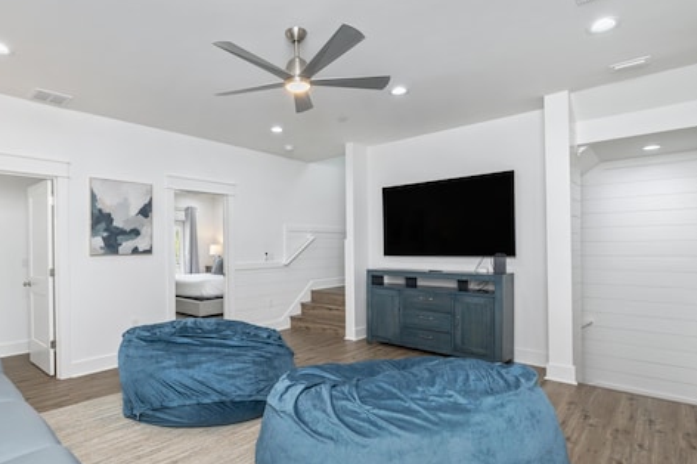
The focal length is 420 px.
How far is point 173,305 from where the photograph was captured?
4.89 metres

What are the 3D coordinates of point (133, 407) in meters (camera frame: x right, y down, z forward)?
(-1.57, 1.27, 2.82)

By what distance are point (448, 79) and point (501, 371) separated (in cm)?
262

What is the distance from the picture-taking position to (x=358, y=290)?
5633 mm

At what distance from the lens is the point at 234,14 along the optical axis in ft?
8.27

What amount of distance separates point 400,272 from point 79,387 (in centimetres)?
366

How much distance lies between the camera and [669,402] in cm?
359

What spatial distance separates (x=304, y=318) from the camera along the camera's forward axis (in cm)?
626

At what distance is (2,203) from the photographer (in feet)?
15.1

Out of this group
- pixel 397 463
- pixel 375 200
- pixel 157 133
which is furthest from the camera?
pixel 375 200

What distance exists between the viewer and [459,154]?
17.2 feet

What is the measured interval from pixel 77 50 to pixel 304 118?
2.26 m

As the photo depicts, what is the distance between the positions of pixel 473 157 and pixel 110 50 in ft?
12.8

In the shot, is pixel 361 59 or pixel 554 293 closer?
pixel 361 59

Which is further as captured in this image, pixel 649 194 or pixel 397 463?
pixel 649 194

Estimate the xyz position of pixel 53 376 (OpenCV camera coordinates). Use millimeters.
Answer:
(-2974, 1453, 3837)

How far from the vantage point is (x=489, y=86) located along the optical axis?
3.93m

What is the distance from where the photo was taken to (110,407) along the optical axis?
3.08 meters

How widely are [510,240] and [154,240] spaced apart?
13.3ft

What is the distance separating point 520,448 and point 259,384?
183cm

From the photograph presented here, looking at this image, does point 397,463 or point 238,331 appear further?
point 238,331

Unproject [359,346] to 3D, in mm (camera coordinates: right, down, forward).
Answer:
(115, 1457, 5242)

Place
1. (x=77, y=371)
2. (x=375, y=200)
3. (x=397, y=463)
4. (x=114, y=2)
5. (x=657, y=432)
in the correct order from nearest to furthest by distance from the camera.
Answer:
(x=397, y=463)
(x=114, y=2)
(x=657, y=432)
(x=77, y=371)
(x=375, y=200)
